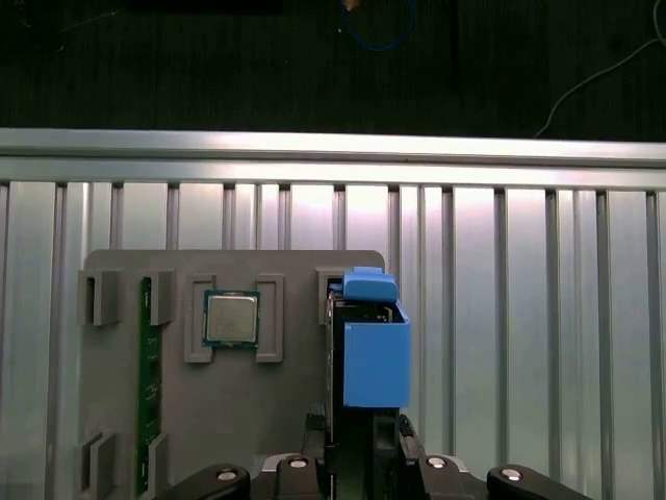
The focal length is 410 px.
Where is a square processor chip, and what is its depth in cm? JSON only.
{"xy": [230, 318], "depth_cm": 27.2}
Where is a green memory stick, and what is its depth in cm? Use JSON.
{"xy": [149, 386], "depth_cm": 26.4}
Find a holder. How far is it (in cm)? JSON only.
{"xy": [282, 418], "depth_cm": 28.3}
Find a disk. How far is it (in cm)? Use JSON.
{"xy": [374, 359], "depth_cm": 12.7}
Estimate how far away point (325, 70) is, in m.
1.12
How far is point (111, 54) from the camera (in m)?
1.10
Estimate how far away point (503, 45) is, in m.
1.16
